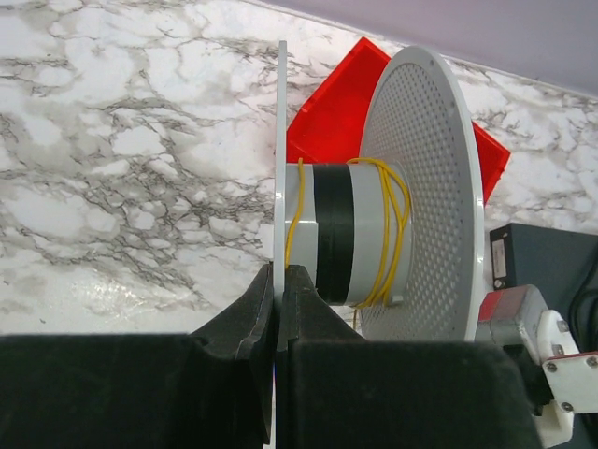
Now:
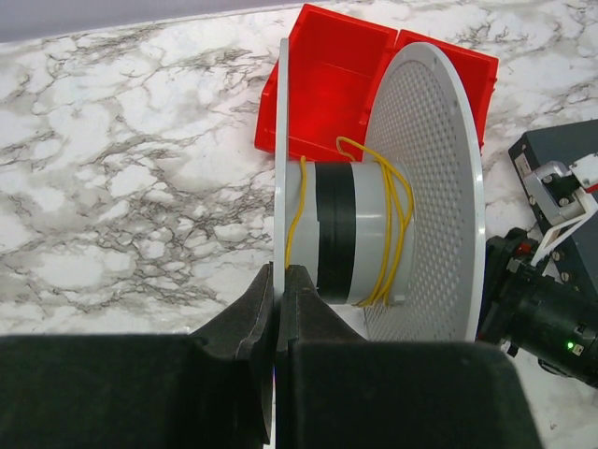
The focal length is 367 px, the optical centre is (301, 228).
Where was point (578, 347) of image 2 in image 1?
hidden
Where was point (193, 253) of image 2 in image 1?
[182, 237]
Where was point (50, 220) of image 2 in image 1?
[39, 154]
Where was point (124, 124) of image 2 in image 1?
[146, 82]
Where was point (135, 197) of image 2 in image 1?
[138, 161]
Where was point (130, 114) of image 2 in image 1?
[155, 73]
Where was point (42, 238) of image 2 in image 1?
[24, 170]
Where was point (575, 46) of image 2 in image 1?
[565, 159]
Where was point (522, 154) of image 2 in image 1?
[501, 240]
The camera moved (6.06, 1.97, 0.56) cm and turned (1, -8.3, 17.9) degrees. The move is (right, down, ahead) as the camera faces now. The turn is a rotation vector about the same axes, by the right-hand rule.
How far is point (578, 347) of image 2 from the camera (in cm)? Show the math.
Match in image 1: hidden, so can't triangulate
Depth ≈ 23.7 cm
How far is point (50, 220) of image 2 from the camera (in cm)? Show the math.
Match in image 1: (39, 154)
Lens distortion: small
Corrected for the turn = (39, 154) rotated by (-1, 8.3, -17.9) degrees = (104, 235)
Parallax in x = 104 - 50 = 54 px
Pixels from centre = 104 - 301 = -197 px
Depth = (focal length × move right - pixels from centre × move ahead) / parallax = (367 × 6.06 - (-197) × 0.56) / 54 = (2224.02 - (-110.32)) / 54 = 2334.34 / 54 = 43.2 cm
